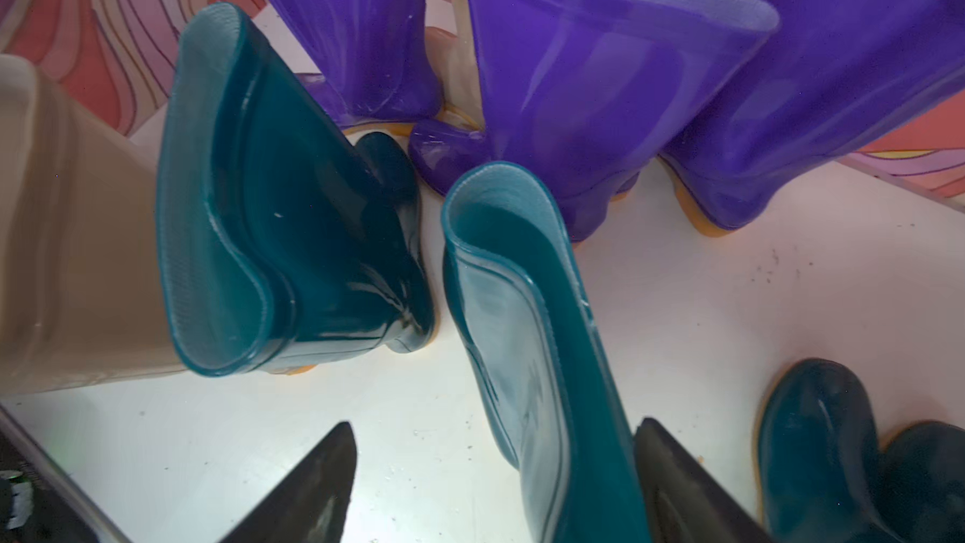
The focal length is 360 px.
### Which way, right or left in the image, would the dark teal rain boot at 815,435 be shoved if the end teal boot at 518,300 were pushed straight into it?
right

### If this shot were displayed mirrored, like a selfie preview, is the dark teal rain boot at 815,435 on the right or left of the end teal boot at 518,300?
left

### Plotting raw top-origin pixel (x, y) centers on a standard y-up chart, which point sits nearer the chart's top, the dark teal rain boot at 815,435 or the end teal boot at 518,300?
the dark teal rain boot

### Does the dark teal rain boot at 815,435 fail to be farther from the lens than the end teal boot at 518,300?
no

